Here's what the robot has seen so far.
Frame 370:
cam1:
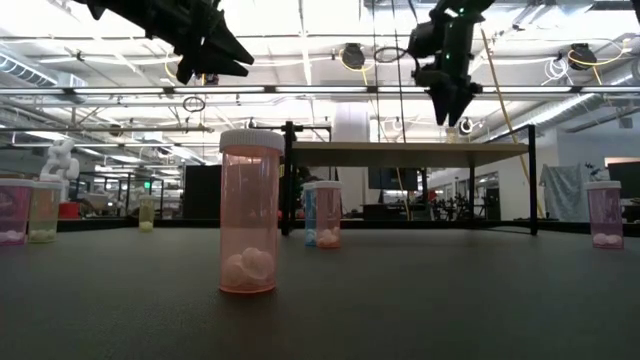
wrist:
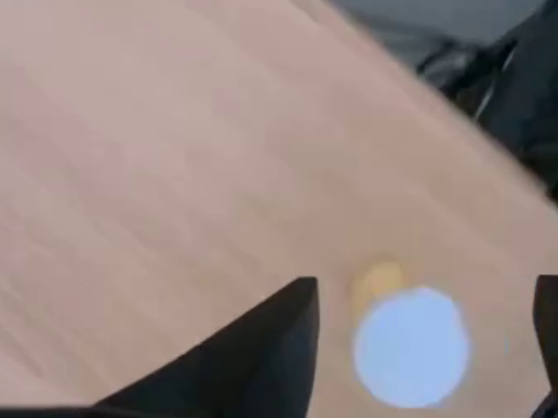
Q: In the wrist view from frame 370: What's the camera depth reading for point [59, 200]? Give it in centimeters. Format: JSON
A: {"answer_cm": 18.5}
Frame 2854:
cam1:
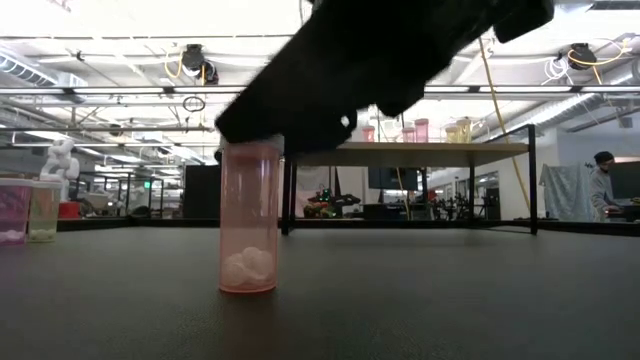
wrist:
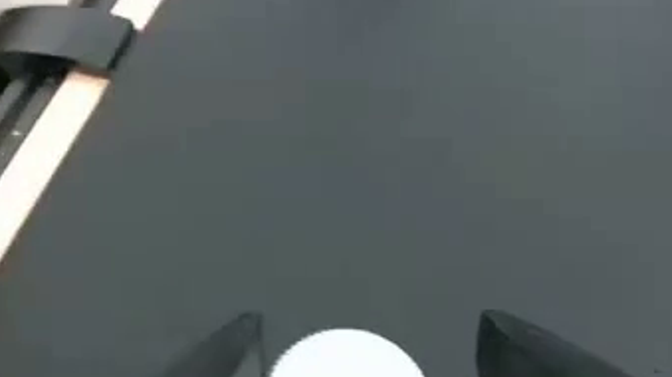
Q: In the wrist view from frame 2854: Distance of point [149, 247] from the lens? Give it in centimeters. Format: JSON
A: {"answer_cm": 18.5}
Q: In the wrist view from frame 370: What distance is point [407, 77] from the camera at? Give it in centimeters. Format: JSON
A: {"answer_cm": 17.7}
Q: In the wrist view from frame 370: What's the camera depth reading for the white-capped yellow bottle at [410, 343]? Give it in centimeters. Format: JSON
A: {"answer_cm": 12.0}
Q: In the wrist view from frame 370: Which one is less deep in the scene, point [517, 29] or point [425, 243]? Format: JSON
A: {"answer": "point [425, 243]"}
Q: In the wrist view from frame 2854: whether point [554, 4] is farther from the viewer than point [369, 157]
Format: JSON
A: {"answer": true}
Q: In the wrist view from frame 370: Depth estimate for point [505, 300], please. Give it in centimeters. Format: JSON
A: {"answer_cm": 17.8}
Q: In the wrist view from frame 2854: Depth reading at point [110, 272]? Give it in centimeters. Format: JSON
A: {"answer_cm": 18.1}
